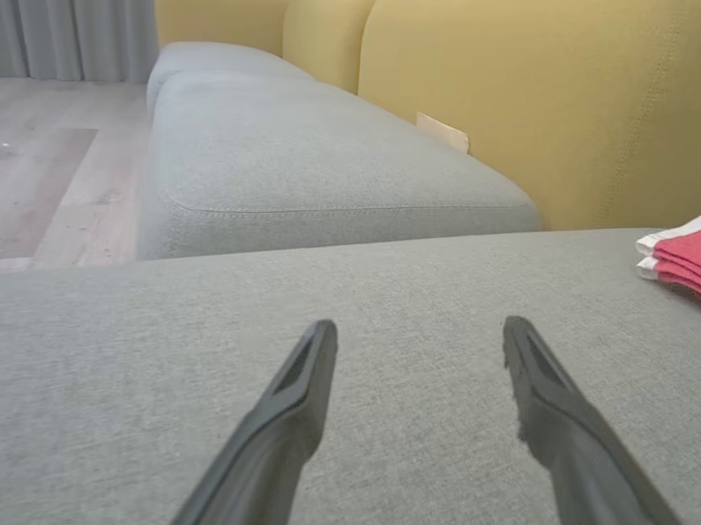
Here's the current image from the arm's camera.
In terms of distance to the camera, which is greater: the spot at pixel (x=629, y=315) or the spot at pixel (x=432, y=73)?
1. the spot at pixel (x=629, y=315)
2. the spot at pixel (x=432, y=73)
2
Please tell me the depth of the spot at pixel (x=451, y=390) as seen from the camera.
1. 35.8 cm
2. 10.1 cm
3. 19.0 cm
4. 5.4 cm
3
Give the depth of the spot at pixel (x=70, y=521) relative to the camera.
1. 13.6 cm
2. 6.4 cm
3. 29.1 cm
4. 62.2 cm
1
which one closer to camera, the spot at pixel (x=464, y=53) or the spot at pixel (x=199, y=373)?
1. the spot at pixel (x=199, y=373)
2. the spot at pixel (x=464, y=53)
1
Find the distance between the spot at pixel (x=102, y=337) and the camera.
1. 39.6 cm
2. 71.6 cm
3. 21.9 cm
3
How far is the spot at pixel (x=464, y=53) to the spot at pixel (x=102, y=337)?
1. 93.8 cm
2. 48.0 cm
1
